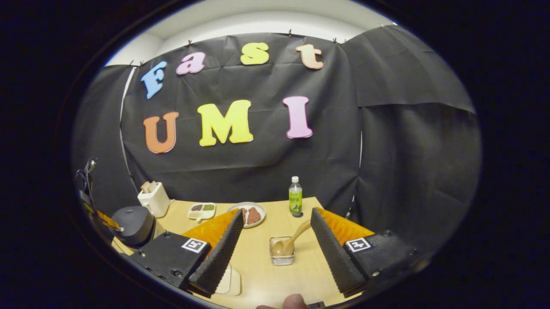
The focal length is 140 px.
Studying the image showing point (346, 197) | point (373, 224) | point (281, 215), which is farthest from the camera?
point (346, 197)

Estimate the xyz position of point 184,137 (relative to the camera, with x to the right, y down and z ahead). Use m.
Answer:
(-0.591, -0.143, 0.734)

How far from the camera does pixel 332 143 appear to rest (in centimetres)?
85.3

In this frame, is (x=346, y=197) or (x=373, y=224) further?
(x=346, y=197)

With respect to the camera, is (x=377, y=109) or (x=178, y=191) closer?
(x=377, y=109)

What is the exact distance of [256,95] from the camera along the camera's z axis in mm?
771

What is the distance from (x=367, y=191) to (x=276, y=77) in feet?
3.595

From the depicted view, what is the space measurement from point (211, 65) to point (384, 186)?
4.858 feet

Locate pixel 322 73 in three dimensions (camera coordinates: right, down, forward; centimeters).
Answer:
(32.5, -66.8, 75.0)

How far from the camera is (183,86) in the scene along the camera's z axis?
2.113ft

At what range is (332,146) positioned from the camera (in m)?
0.857

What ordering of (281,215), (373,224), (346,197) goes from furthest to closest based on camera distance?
(346,197), (373,224), (281,215)

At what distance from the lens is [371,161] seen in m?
0.765

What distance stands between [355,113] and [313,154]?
0.466 m

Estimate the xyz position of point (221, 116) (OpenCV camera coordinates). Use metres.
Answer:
(-0.336, -0.285, 0.770)

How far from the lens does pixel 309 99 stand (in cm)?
79.1

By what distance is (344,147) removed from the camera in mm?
856

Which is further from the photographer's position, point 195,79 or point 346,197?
point 346,197

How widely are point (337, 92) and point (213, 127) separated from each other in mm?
876

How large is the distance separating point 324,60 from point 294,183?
101.5 cm

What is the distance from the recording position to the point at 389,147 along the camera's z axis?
2.021 ft

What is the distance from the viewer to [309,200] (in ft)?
2.408

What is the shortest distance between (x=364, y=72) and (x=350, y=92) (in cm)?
23.4
